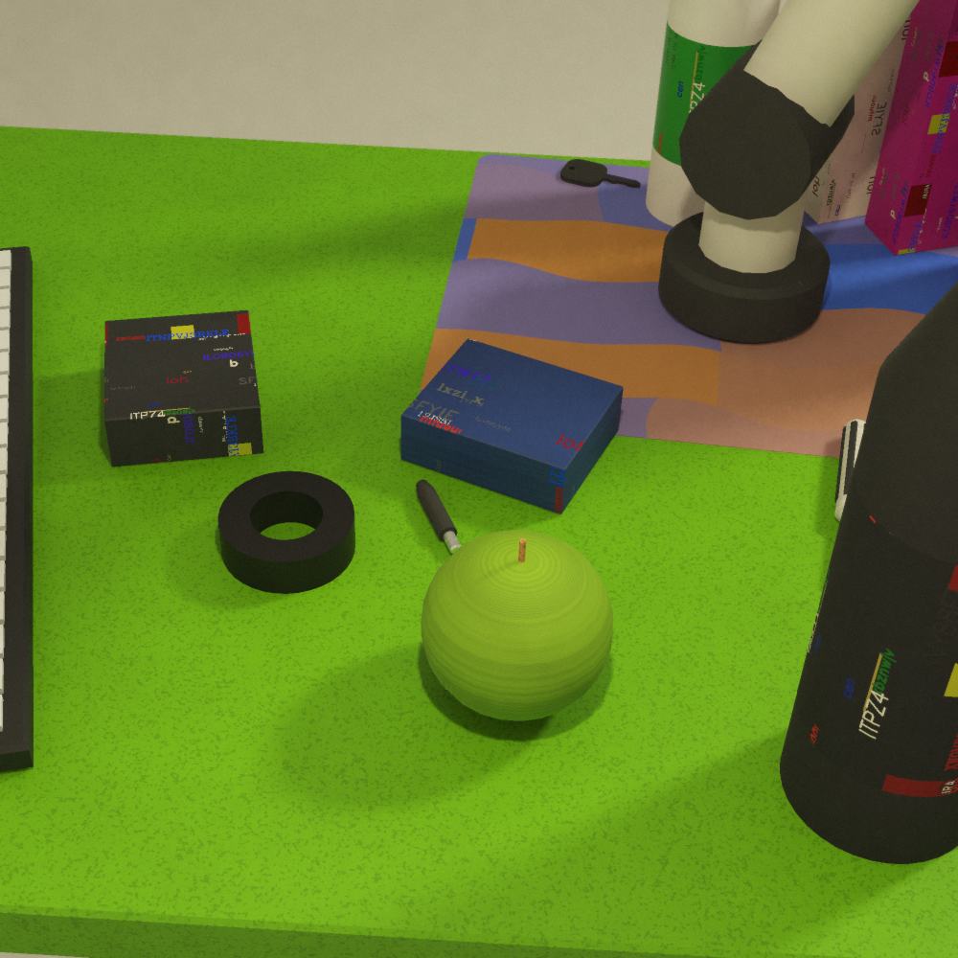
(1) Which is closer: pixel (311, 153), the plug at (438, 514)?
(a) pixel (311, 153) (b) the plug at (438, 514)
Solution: b
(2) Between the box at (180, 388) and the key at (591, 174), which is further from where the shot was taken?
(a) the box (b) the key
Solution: b
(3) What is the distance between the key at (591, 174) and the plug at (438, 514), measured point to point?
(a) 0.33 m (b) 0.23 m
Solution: a
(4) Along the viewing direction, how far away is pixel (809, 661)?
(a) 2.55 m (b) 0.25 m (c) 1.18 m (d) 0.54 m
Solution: d
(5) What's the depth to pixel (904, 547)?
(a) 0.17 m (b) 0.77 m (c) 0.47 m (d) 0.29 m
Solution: c
